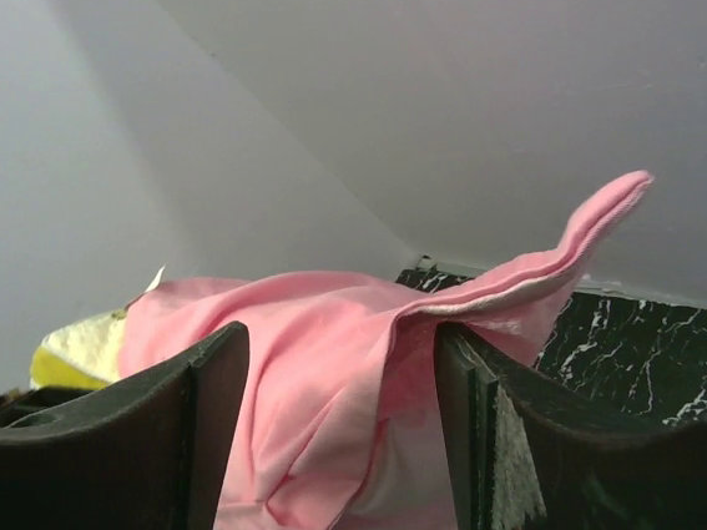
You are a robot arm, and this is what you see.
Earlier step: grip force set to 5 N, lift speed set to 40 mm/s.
Q: How distant is the surface at column 504, row 4 from the surface at column 509, row 24?
A: Approx. 0.017m
Q: Tell me how far it is between the grey wall at column 468, row 84 and the surface at column 0, row 185.
A: Approx. 0.623m
Q: Let me know the depth of the surface at column 0, row 185.
A: Approx. 0.672m
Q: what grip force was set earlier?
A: 5 N
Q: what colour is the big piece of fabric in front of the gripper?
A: The fabric is pink.
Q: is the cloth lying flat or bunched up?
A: bunched up
Q: Give the depth of the grey wall at column 468, row 84 relative to the camera.
A: Approx. 0.495m
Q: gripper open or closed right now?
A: The gripper is open, with its fingers apart.
